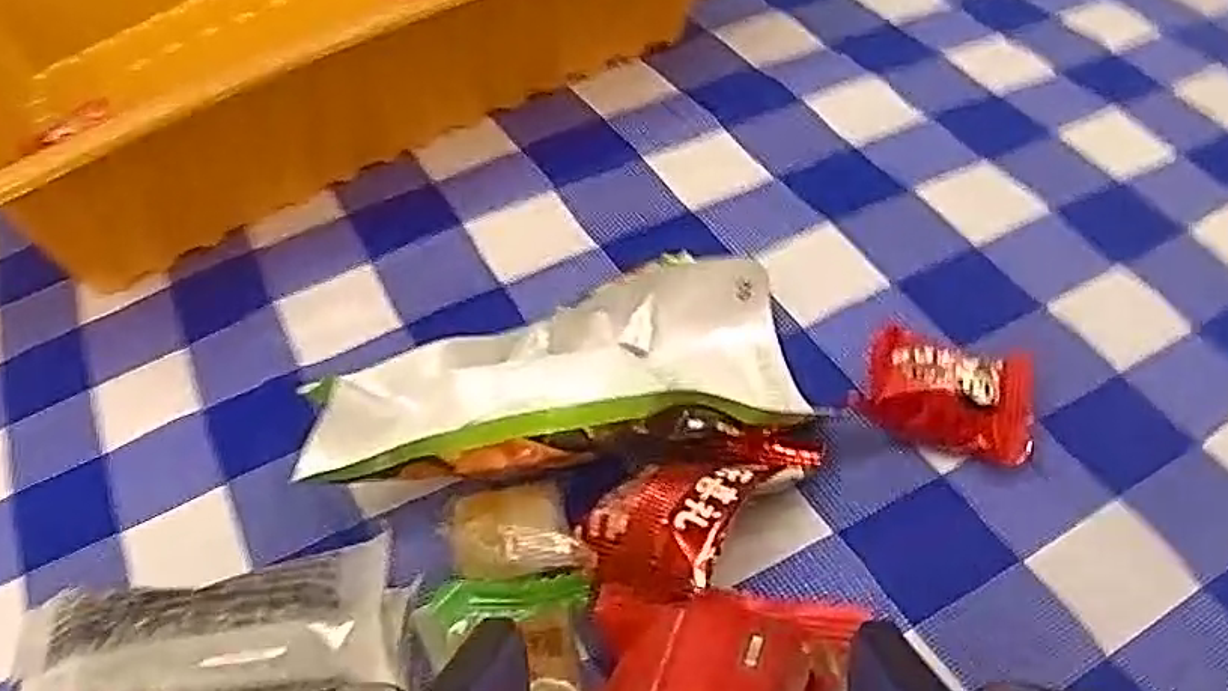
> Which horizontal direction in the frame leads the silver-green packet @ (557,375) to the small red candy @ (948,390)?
right
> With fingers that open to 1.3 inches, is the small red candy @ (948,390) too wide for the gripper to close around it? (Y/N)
N.
